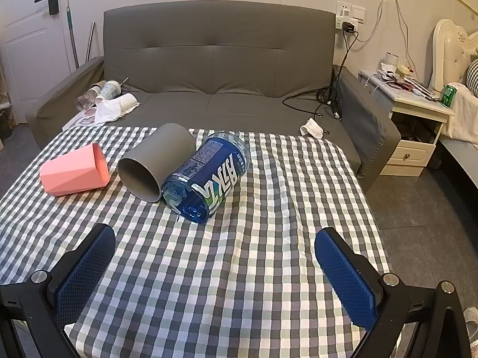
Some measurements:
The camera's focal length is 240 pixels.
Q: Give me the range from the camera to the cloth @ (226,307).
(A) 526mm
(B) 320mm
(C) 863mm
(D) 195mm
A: D
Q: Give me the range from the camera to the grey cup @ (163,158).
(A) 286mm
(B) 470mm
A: A
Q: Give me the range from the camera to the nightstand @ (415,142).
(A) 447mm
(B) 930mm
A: B
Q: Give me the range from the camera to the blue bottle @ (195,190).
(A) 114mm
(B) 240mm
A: B
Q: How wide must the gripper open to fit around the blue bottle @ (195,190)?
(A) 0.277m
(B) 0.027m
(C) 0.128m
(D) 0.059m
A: D
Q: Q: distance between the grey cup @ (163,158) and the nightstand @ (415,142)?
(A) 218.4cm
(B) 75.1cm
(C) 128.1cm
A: C
